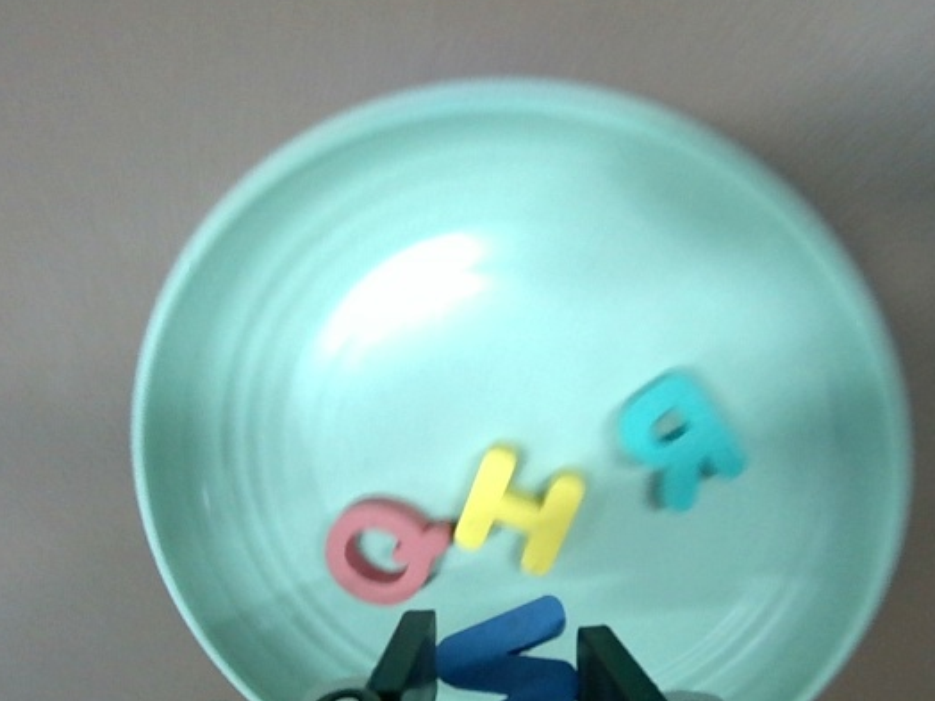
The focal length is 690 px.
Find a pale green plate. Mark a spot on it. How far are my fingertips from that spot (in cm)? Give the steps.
Where the fingertips would meet: at (511, 673), depth: about 16.4 cm
Pale green plate: at (455, 272), depth: about 18.5 cm
Forward = object depth - fingertip depth = 18.5 - 16.4 = 2.1 cm
Right of the fingertips: about -1.6 cm
Down from the fingertips: about -10.0 cm
Distance = sqrt(forward^2 + right^2 + down^2) = sqrt(2.1^2 + (-1.6)^2 + (-10.0)^2) = 10.3 cm
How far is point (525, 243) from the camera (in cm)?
18.1
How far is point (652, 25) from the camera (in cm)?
17.0
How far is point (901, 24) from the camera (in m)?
0.167
